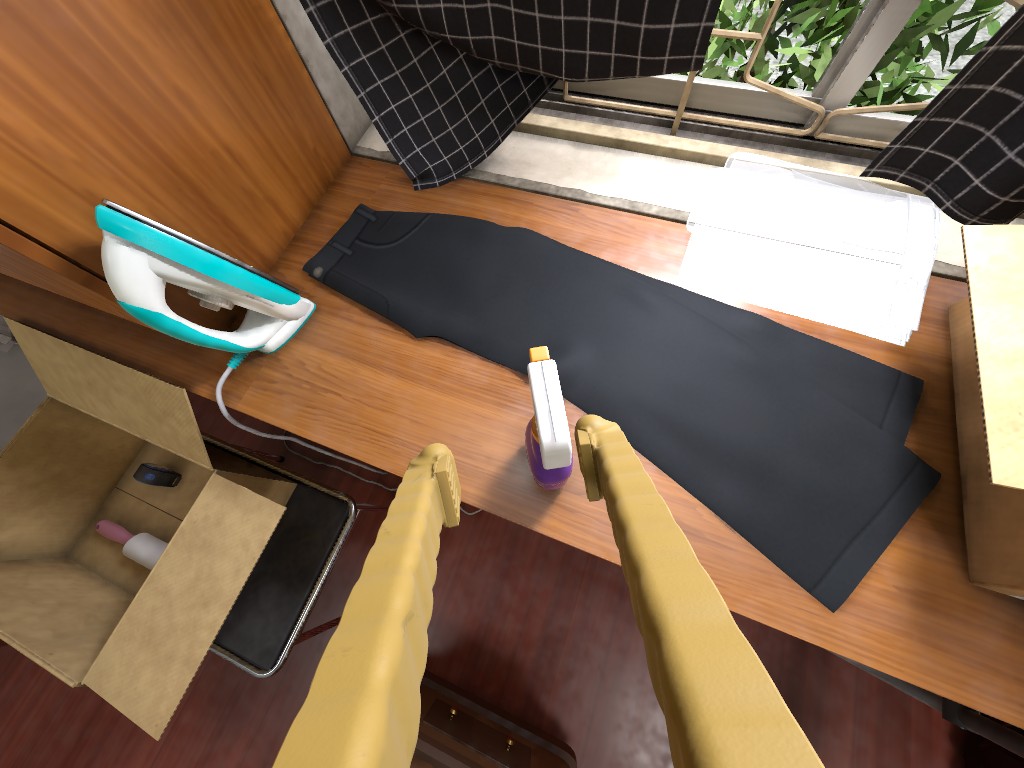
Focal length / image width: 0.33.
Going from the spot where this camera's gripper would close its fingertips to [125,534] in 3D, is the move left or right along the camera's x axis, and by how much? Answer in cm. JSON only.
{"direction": "left", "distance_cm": 87.2}

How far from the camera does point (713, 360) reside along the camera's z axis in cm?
51.8

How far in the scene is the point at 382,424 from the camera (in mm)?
535

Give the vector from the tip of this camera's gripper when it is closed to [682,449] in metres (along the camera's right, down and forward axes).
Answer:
(0.220, 0.037, 0.253)

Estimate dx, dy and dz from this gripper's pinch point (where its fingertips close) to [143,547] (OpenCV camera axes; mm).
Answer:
(-801, 305, 566)

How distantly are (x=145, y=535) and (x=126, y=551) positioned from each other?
0.126 ft

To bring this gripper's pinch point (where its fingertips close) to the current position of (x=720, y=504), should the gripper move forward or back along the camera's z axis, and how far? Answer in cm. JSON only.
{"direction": "forward", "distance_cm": 22.4}

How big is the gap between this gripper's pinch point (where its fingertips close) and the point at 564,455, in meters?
0.074

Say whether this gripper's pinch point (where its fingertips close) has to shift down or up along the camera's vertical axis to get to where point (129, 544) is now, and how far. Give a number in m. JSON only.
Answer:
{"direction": "down", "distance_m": 0.300}

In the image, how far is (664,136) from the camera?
65.6 centimetres

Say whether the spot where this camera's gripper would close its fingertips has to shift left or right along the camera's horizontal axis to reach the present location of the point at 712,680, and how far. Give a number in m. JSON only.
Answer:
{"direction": "right", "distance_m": 0.031}

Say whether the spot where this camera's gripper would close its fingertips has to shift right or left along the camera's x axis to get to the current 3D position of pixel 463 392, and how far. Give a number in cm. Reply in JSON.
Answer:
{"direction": "left", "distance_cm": 7.5}

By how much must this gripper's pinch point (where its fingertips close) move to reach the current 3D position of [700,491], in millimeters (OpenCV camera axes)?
(234, 86, 234)

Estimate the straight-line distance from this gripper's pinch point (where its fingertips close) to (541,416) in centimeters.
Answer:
6.8

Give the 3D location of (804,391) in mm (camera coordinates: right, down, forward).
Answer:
(391, 10, 491)

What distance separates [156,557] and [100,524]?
0.629 feet

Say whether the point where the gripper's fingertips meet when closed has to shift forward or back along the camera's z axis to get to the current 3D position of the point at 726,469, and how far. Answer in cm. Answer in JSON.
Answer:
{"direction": "forward", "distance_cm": 23.9}

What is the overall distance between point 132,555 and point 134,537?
0.039 meters

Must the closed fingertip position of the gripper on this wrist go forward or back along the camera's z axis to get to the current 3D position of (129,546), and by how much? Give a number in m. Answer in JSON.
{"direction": "forward", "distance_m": 0.567}

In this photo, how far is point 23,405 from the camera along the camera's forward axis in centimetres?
136.8
